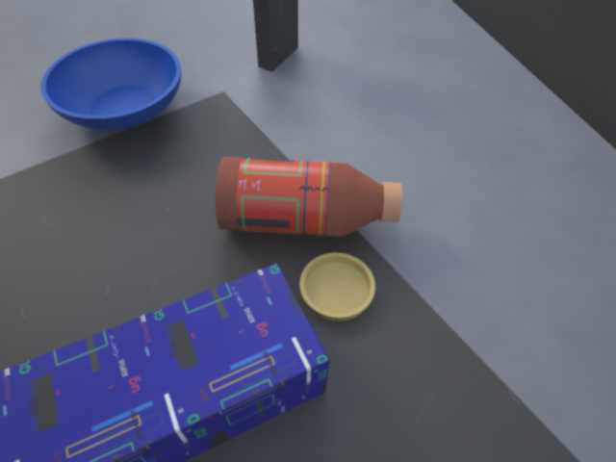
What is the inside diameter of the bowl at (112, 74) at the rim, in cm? 12
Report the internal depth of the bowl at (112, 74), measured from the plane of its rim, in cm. 3
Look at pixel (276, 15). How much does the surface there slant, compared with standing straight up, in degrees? 0
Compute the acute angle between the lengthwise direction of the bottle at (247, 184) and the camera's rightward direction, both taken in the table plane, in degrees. 4
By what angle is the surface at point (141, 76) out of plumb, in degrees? 53
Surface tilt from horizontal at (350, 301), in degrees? 0
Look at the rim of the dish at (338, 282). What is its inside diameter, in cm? 5
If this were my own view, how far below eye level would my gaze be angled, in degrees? 52
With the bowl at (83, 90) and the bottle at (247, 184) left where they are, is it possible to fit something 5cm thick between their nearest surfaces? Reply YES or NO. YES.
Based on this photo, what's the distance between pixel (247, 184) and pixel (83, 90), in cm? 24
